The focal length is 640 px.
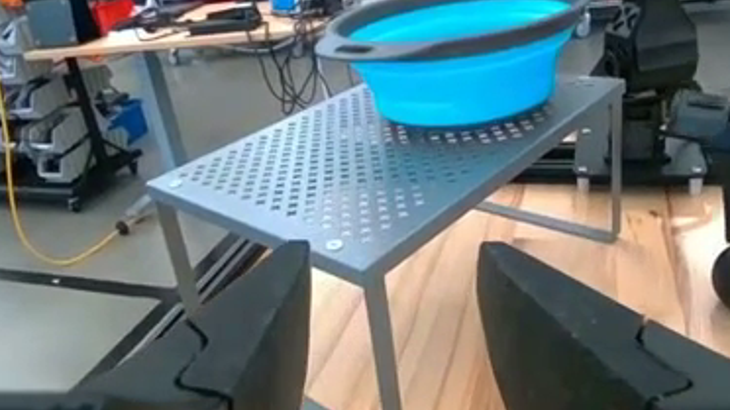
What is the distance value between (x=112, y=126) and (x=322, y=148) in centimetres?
299.4

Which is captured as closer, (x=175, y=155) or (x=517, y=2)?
(x=517, y=2)

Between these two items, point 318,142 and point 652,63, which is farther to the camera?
point 652,63

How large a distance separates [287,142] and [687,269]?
35.0cm

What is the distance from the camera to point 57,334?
79.75 inches

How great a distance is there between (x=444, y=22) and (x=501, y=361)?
0.497 meters

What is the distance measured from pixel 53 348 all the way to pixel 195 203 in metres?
1.792

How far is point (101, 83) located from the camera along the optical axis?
309.4 centimetres

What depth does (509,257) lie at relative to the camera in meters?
0.098

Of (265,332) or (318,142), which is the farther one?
(318,142)

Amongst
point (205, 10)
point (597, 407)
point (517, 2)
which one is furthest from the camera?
point (205, 10)

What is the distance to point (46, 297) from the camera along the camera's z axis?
2.239 m

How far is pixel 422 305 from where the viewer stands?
0.554 meters

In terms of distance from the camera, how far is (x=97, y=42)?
2.401 metres

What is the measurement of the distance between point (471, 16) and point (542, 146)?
0.166m

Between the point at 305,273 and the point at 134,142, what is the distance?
352.7 centimetres

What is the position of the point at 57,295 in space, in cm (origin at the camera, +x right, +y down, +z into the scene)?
(-109.9, 32.1, 224.1)

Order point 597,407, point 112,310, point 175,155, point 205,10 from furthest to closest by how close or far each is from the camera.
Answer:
1. point 175,155
2. point 205,10
3. point 112,310
4. point 597,407

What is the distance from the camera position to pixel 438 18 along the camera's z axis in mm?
560

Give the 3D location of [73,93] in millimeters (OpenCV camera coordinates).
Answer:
(-1376, -527, 2903)

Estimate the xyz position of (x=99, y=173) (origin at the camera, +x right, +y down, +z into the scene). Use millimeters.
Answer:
(-1312, -156, 3066)

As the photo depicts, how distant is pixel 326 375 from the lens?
19.43 inches

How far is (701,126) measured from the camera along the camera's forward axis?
0.427 metres
